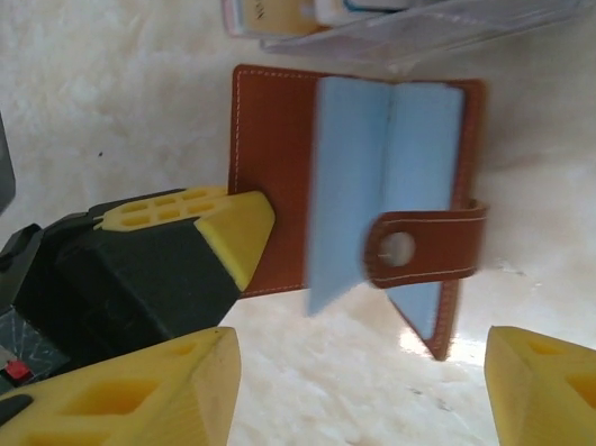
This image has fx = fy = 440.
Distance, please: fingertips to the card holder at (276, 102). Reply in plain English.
The card holder at (276, 102) sits 121 mm from the gripper's fingertips.
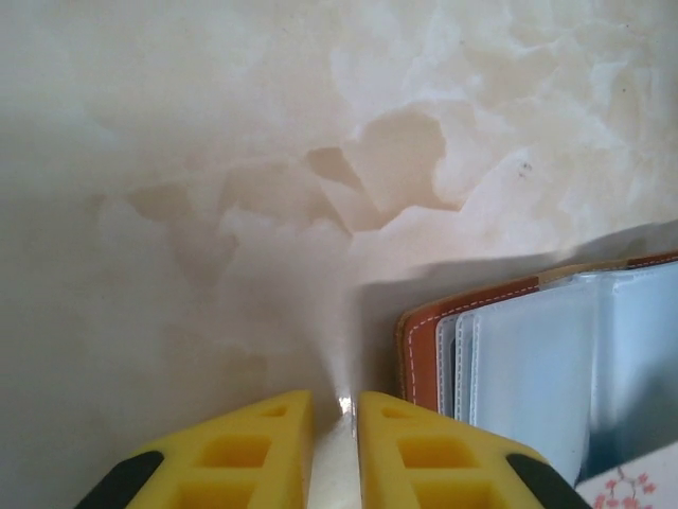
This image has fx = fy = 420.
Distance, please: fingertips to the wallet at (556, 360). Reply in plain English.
The wallet at (556, 360) sits 71 mm from the gripper's fingertips.
